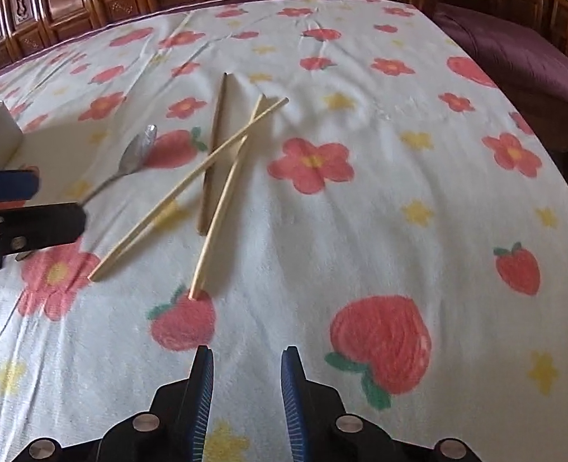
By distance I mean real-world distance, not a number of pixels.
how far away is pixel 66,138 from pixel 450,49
0.462 metres.

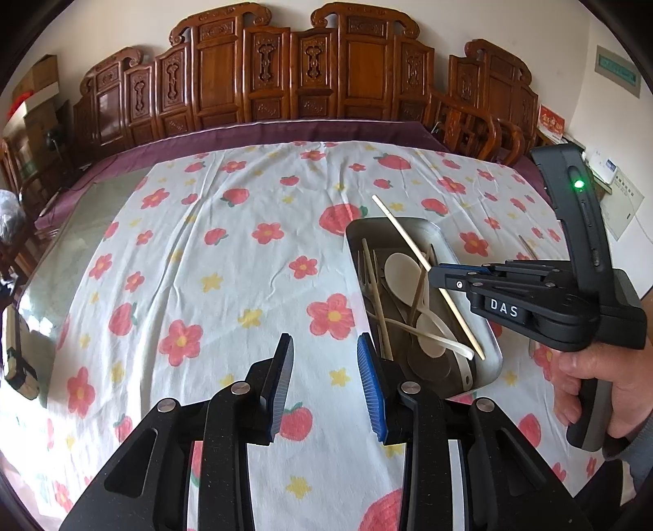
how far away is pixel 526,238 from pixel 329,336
0.436 metres.

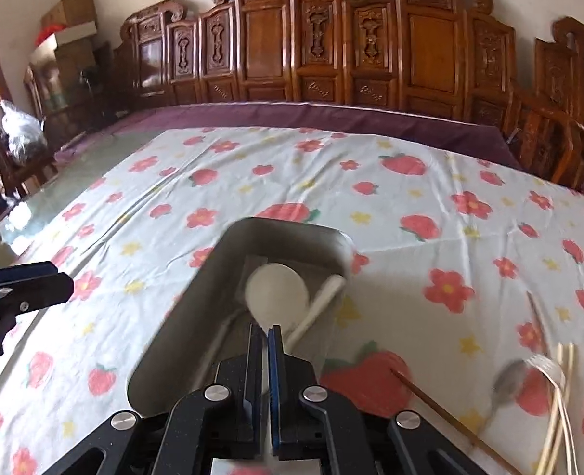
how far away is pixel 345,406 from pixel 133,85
1.945 metres.

